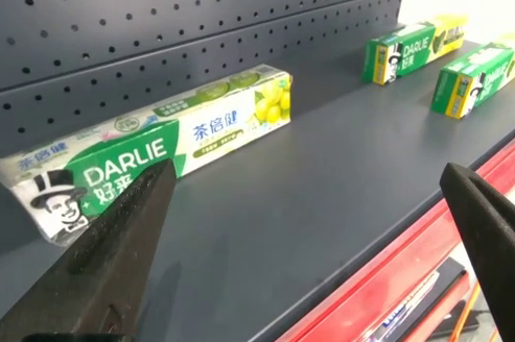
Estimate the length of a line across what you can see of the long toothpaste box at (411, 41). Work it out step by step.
Physical size: about 5.3 cm
Edges: (406, 26), (421, 65)
Apparent size = sqrt((421 - 406)^2 + (65 - 26)^2) = 42 px
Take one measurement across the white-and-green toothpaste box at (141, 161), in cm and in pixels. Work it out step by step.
Physical size: about 22.5 cm
Edges: (20, 203), (288, 112)
Apparent size = sqrt((288 - 20)^2 + (203 - 112)^2) = 283 px
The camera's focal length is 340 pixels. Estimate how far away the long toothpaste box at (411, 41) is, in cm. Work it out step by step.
Distance from the camera = focal length * physical size / apparent size = 340 * 5.3 / 42 = 42.9 cm
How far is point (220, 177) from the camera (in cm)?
28.1
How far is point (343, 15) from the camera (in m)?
0.511
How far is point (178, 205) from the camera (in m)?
0.258
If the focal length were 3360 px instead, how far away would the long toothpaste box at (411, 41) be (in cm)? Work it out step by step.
Distance from the camera = focal length * physical size / apparent size = 3360 * 5.3 / 42 = 424.0 cm
